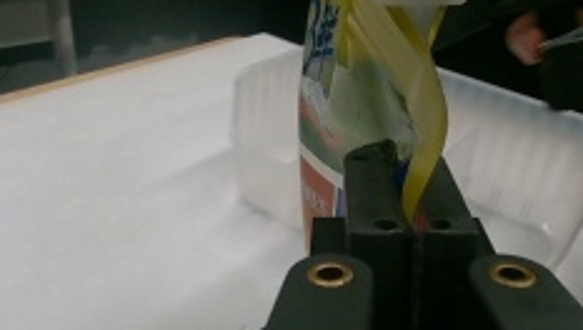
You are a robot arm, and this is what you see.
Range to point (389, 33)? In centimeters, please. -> 9.3 cm
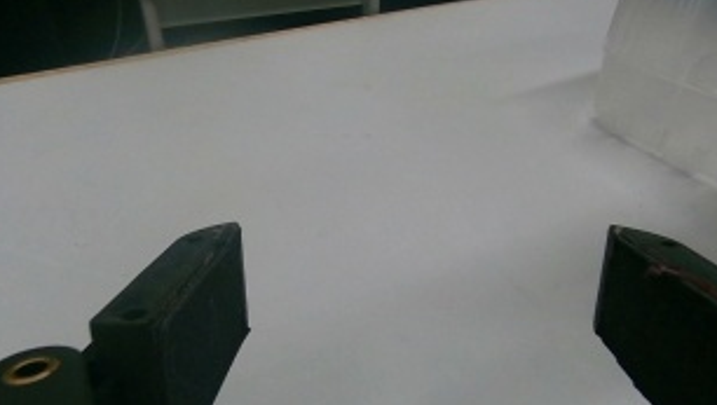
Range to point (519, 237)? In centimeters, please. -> 26.0 cm
